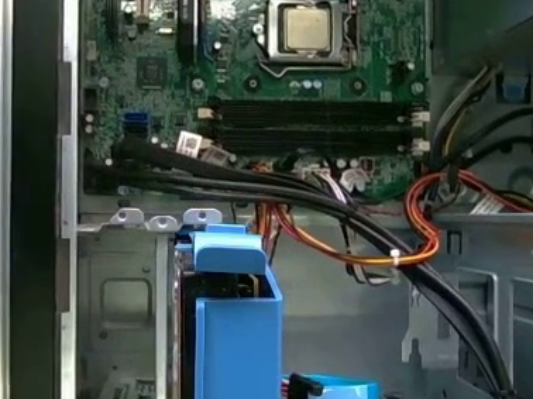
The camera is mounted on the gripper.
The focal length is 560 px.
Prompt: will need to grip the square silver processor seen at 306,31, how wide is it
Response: Maybe 0.045 m.

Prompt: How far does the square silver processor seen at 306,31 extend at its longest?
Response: About 0.066 m, I think.

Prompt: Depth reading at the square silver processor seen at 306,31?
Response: Maybe 0.392 m.

